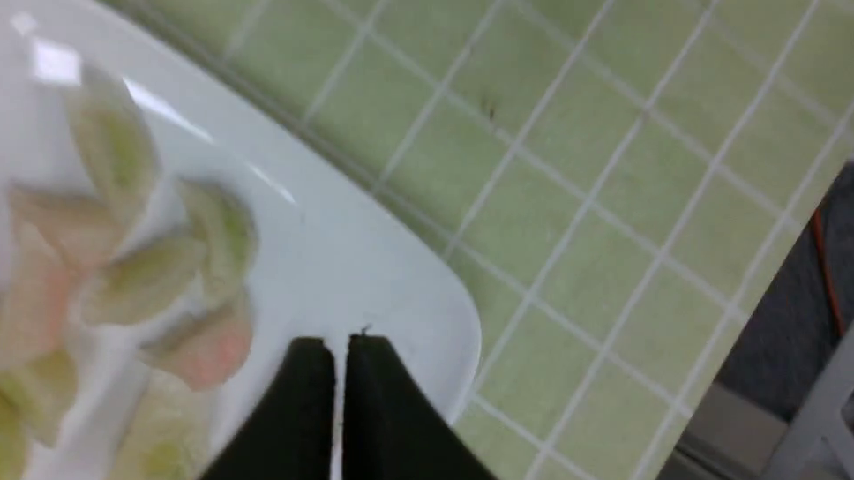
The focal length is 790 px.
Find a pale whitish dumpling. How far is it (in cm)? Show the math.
Pixel: (138, 286)
Endpoints: (81, 317), (205, 251)
Size in pixels = sqrt((205 - 81)^2 + (317 - 251)^2) = 140 px
Physical size ≈ 5.3 cm
Distance from the camera = focal length * physical size / size in pixels = 790 * 5.3 / 140 = 29.9 cm
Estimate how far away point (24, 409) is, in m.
0.30
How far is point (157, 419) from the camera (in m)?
0.31
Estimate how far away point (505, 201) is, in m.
0.36
